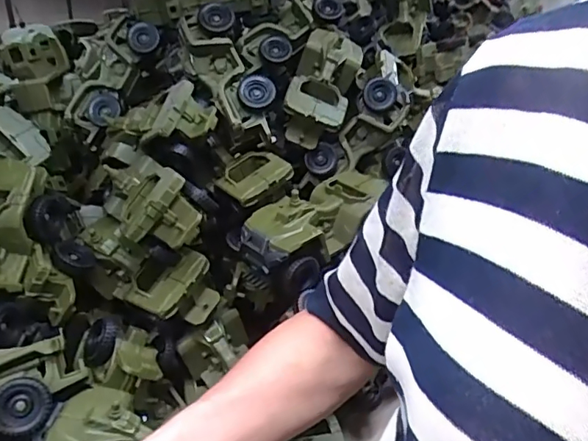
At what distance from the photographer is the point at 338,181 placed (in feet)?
1.948

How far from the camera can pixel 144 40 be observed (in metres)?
0.688

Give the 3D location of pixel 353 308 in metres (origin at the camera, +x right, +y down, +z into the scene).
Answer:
(0.042, 0.062, 0.362)

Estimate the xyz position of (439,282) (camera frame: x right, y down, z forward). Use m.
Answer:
(0.068, 0.029, 0.242)

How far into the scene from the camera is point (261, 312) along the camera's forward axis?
594mm

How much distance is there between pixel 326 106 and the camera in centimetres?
63.9

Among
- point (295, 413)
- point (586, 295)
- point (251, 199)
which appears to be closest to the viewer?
point (586, 295)

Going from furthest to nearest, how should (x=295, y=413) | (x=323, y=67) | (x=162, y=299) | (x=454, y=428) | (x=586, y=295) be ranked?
(x=323, y=67)
(x=162, y=299)
(x=295, y=413)
(x=454, y=428)
(x=586, y=295)

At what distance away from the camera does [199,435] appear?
1.075 feet

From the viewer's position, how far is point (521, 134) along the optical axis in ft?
0.731

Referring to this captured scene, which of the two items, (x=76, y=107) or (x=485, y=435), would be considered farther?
(x=76, y=107)

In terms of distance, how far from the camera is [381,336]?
35.0cm

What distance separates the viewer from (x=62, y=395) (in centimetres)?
44.3

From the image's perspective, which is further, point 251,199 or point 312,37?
point 312,37

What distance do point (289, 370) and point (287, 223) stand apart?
0.590 ft

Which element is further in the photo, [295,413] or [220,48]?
[220,48]

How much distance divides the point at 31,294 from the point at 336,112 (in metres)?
0.396

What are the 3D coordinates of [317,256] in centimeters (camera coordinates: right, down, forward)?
(2.4, 3.7, 52.6)

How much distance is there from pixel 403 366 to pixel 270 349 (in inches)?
5.67

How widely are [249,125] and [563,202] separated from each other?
17.34 inches

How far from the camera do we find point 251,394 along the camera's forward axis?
35.2 centimetres

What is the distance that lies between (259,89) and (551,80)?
0.414m

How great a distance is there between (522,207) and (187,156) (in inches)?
17.43
